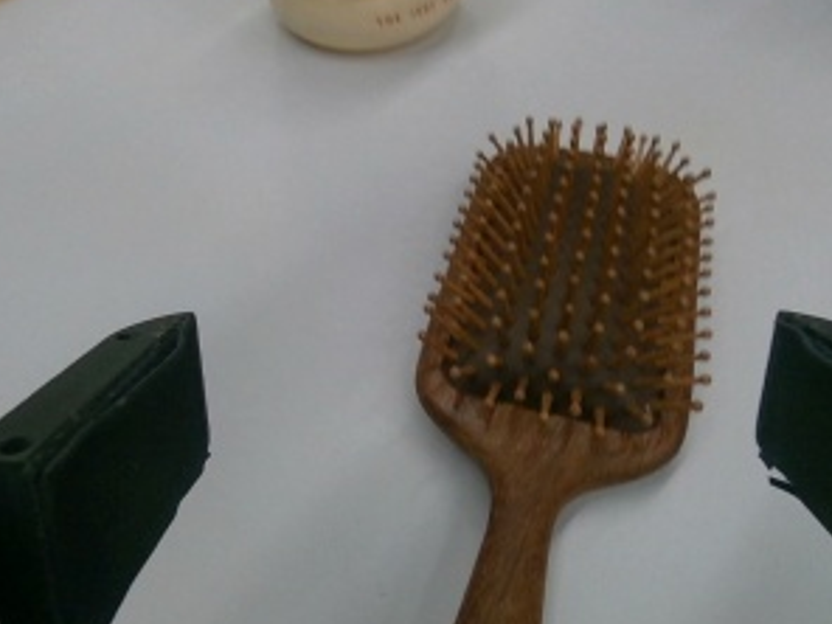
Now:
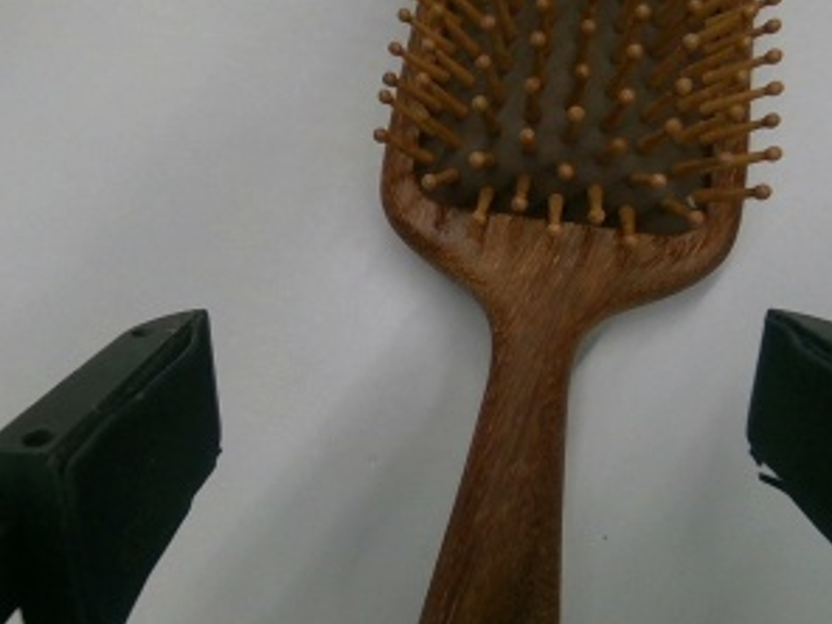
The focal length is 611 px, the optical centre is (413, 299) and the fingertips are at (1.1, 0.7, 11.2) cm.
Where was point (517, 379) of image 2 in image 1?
[509, 532]
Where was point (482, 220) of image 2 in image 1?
[491, 406]
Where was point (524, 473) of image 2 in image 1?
[509, 611]
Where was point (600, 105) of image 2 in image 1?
[581, 332]
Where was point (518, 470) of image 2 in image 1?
[505, 608]
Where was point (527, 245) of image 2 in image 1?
[523, 429]
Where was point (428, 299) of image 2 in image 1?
[442, 466]
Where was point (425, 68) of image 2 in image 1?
[459, 293]
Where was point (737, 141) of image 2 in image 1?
[683, 368]
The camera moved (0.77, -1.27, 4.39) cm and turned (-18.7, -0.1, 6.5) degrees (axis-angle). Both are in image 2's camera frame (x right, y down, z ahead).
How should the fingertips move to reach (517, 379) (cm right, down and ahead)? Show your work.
In image 1: (509, 532)
Lens distortion: small
Corrected for the turn = (509, 532) rotated by (18.7, 0.1, -6.5) degrees = (517, 311)
Disparity in y = 311 - 379 = -68 px
Pixels from centre = 311 - 299 = 12 px
Depth = (focal length * move down - pixels from centre * move ahead) / disparity = (611 * (-1.27) - 12 * 4.39) / (-68) = (-775.97 - 52.68) / (-68) = -828.65 / (-68) = 12.2 cm
Right of the camera = (x - centre x) * depth / focal length = (517 - 413) * 12.2 / 611 = 2.1 cm
Down from the camera = (y - centre y) * depth / focal length = (379 - 299) * 12.2 / 611 = 1.6 cm
From the fingertips = (right, down, depth) - fingertips = (2.1, 1.6, 12.2) - (1.1, 0.7, 11.2) = (1.0, 0.9, 1.0) cm
Is that point where the fingertips would close? maybe
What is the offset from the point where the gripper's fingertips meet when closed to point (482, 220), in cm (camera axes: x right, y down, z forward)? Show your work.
In image 1: (491, 406)
Lens distortion: small
Corrected for the turn = (491, 406) rotated by (18.7, 0.1, -6.5) degrees = (492, 196)
Disparity in y = 196 - 220 = -24 px
Pixels from centre = 196 - 299 = -103 px
Depth = (focal length * move down - pixels from centre * move ahead) / disparity = (611 * (-1.27) - (-103) * 4.39) / (-24) = (-775.97 - (-452.17)) / (-24) = -323.8 / (-24) = 13.5 cm
Right of the camera = (x - centre x) * depth / focal length = (482 - 413) * 13.5 / 611 = 1.5 cm
Down from the camera = (y - centre y) * depth / focal length = (220 - 299) * 13.5 / 611 = -1.7 cm
From the fingertips = (right, down, depth) - fingertips = (1.5, -1.7, 13.5) - (1.1, 0.7, 11.2) = (0.4, -2.4, 2.3) cm
Is that point where the fingertips would close? no
